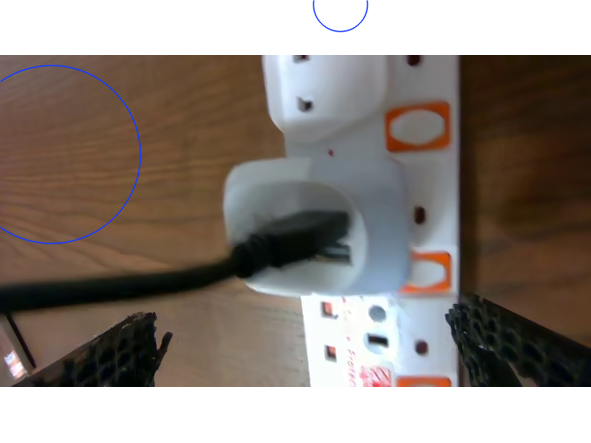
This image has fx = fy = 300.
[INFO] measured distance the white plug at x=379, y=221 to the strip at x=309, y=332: 0.083 metres
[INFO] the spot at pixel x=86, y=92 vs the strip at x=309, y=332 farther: The spot at pixel x=86, y=92
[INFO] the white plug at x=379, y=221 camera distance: 0.085 metres
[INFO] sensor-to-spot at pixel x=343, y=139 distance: 0.112 metres
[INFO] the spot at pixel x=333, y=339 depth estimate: 0.141 metres
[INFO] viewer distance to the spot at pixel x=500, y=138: 0.114 metres
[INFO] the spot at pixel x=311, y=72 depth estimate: 0.111 metres
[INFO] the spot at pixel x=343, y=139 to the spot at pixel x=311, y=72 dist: 0.028 metres
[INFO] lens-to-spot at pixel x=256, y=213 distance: 0.102 metres
